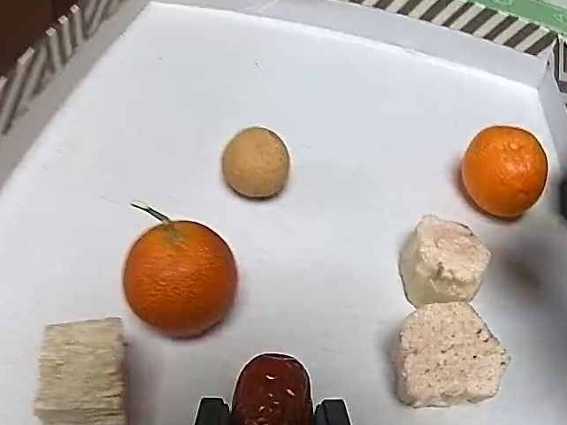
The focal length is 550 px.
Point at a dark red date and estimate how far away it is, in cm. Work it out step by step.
Location: (272, 414)
Endpoints: (230, 415), (313, 415)
Apparent size = 313 − 230 = 83 px
Real size ≈ 1.8 cm
Depth = focal length × real size / apparent size = 550 × 1.8 / 83 = 11.9 cm
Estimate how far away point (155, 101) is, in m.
0.216
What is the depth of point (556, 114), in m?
0.229
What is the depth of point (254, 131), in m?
0.177
